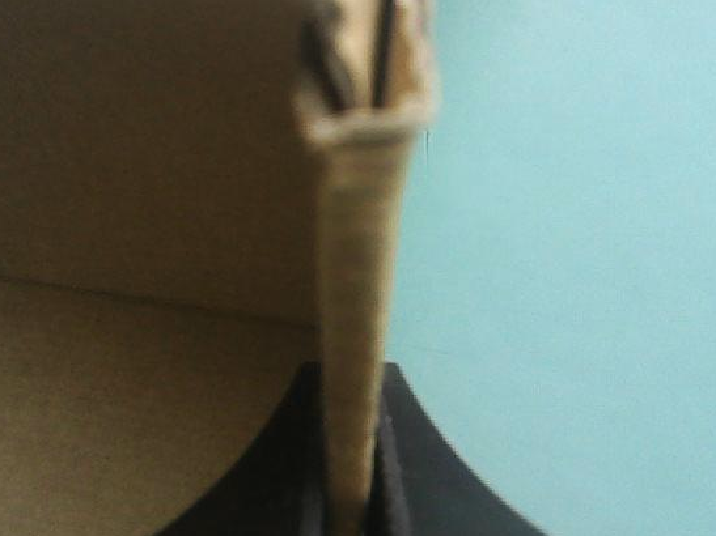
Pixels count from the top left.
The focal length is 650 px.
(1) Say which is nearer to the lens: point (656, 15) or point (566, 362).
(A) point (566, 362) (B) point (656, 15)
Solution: (A) point (566, 362)
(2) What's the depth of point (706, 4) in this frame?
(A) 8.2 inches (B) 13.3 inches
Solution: (B) 13.3 inches
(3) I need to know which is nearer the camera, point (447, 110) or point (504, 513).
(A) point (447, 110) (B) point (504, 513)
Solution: (B) point (504, 513)
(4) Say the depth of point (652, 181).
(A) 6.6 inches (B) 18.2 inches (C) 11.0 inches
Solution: (C) 11.0 inches
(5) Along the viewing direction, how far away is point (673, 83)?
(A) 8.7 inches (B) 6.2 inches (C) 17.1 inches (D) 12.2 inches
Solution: (D) 12.2 inches
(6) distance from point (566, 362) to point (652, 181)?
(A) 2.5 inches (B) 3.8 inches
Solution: (B) 3.8 inches
